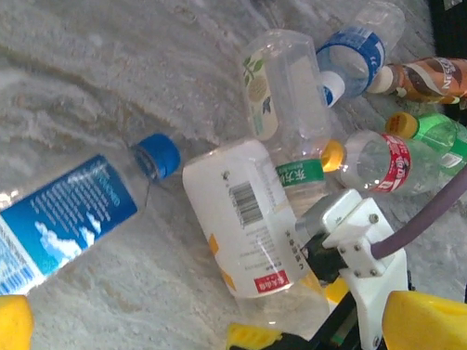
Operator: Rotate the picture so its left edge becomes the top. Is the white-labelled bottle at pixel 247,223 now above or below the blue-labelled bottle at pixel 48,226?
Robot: Below.
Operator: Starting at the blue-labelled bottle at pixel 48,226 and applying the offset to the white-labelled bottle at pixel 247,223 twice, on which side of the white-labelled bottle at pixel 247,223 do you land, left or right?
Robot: Right.
